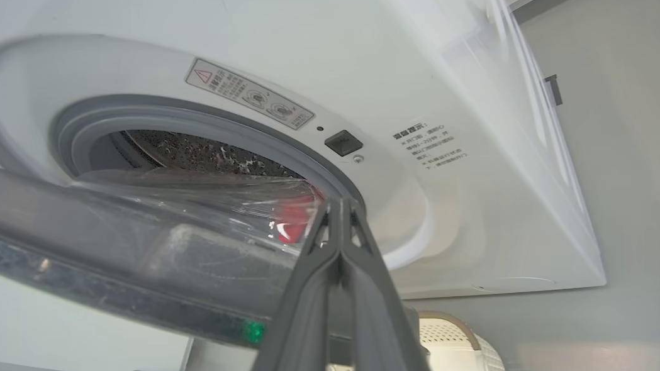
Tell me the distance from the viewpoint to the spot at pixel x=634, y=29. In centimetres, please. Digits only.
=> 60.4
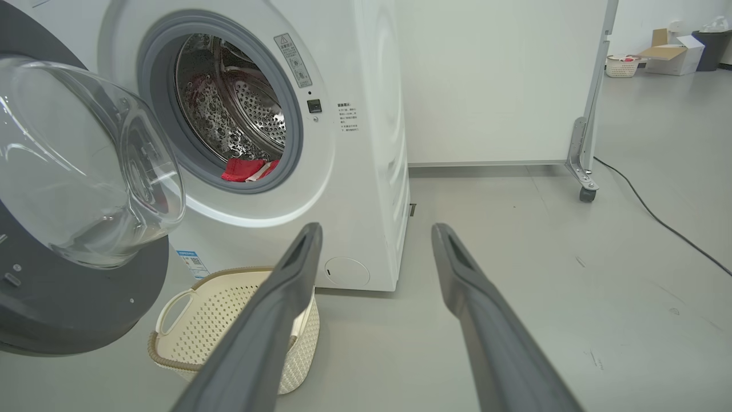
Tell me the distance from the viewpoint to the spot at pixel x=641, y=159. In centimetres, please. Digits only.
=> 98.2
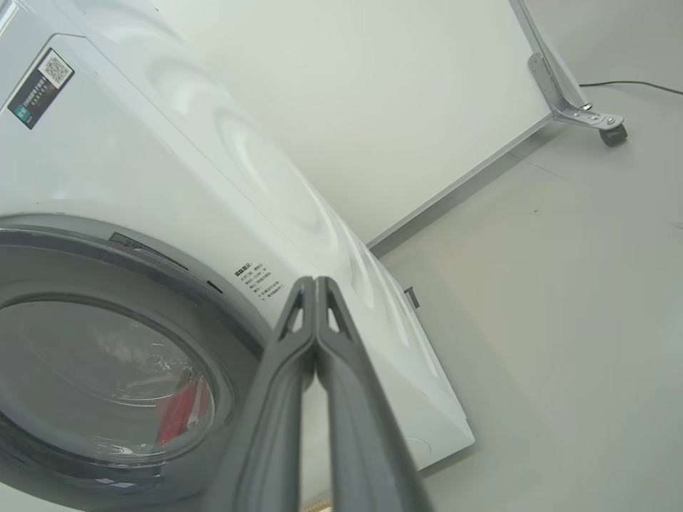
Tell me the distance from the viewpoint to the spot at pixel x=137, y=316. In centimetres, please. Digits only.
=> 31.8
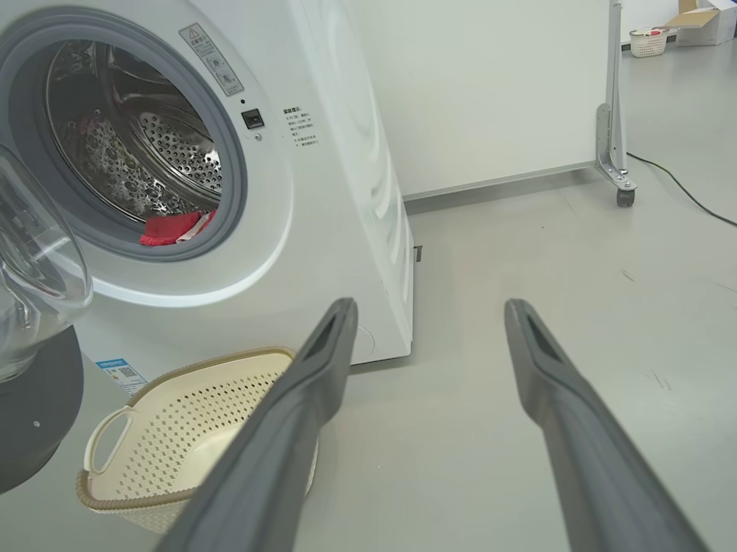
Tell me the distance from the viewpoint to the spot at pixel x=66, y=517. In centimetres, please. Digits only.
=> 61.5
